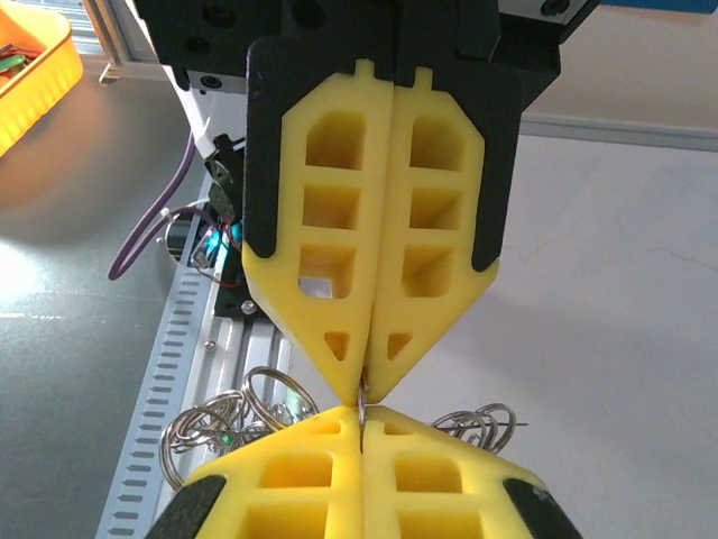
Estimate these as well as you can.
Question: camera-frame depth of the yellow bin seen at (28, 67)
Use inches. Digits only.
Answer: 19.7

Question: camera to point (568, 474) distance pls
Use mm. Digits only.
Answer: 377

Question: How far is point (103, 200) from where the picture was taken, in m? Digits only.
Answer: 0.494

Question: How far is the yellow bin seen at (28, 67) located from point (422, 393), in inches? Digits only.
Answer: 22.2

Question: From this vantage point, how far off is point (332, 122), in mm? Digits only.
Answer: 81

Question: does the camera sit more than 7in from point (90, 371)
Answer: yes

